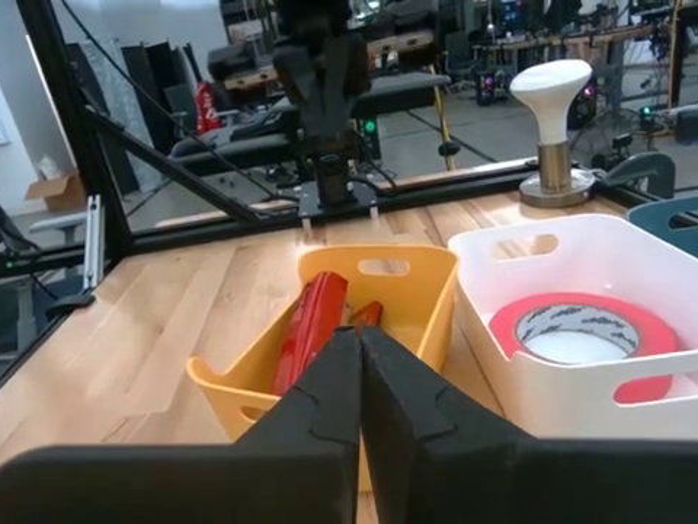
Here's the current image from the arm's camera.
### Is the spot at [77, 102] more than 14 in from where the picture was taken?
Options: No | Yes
Yes

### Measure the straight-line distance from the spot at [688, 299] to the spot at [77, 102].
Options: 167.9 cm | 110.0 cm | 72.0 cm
72.0 cm

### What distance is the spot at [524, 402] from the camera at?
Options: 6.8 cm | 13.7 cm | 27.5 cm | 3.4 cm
27.5 cm

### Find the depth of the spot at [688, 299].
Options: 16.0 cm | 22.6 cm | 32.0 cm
32.0 cm

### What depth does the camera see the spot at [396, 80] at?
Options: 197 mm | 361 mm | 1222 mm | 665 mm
1222 mm

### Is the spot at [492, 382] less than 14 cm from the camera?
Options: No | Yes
No

